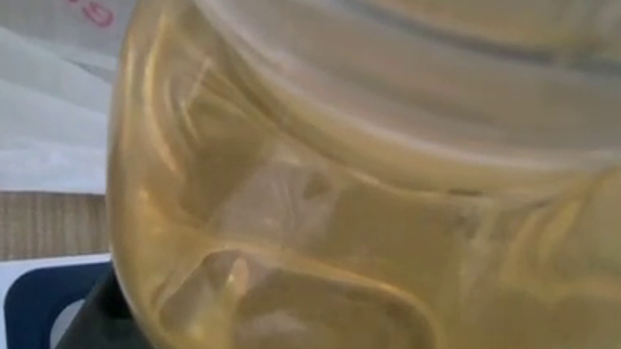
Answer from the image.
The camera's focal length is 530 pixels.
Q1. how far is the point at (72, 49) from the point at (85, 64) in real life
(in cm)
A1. distance from the point at (85, 64) to the point at (72, 49) is roughly 0.9 cm

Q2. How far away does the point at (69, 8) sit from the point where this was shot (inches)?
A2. The point at (69, 8) sits 11.0 in from the camera.

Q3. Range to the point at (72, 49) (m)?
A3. The point at (72, 49) sits 0.272 m from the camera.

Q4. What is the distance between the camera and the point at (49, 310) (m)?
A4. From where the picture was taken, the point at (49, 310) is about 0.156 m away.

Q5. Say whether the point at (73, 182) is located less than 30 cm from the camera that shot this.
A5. Yes

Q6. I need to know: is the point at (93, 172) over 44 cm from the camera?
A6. No

